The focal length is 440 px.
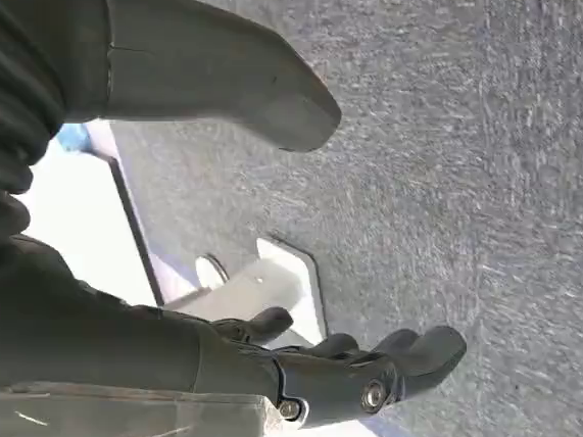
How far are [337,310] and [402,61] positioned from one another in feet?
1.95

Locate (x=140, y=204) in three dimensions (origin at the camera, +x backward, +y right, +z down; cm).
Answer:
(-193.1, -62.9, -5.7)

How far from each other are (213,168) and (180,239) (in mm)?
539

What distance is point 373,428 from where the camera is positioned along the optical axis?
109.7cm

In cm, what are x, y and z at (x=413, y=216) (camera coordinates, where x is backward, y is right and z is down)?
(-72.3, 20.4, -0.3)

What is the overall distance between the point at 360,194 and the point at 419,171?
0.15 meters

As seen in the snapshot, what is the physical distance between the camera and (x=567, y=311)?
1.838 feet

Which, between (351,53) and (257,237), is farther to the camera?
(257,237)

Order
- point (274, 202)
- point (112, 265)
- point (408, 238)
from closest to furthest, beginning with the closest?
1. point (408, 238)
2. point (274, 202)
3. point (112, 265)

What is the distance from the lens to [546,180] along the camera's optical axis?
1.706 ft

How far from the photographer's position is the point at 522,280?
0.60 meters

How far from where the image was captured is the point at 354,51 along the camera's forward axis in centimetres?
69.5

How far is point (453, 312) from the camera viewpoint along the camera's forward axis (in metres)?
0.73

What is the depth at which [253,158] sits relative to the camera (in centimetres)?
106.0

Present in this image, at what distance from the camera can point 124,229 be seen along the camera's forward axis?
2.05 metres

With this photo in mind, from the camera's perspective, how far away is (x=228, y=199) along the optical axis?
1251 millimetres

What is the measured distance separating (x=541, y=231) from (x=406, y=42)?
0.32 m

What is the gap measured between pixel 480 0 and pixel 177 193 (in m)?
1.22

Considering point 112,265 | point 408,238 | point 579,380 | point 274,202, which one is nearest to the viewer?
point 579,380

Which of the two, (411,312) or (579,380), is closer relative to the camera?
(579,380)

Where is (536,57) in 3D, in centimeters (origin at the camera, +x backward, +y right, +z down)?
(-48.0, 28.1, -18.5)

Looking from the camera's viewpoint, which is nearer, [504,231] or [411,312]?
[504,231]

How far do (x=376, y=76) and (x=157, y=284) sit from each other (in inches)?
69.27
